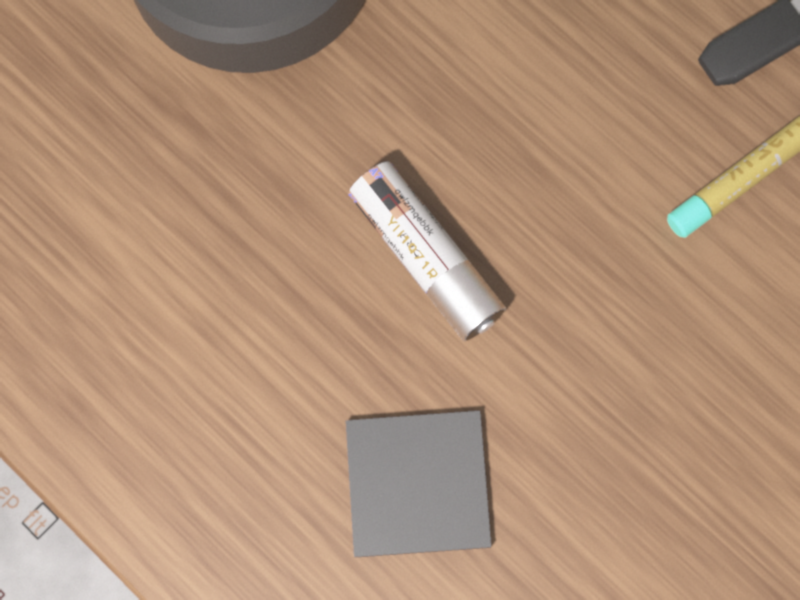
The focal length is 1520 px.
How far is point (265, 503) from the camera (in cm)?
50.9
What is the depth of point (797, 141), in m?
0.520
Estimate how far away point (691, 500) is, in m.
0.504
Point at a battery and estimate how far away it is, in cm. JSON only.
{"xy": [426, 251], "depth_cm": 50.7}
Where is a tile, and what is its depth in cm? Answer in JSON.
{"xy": [417, 484], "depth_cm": 50.3}
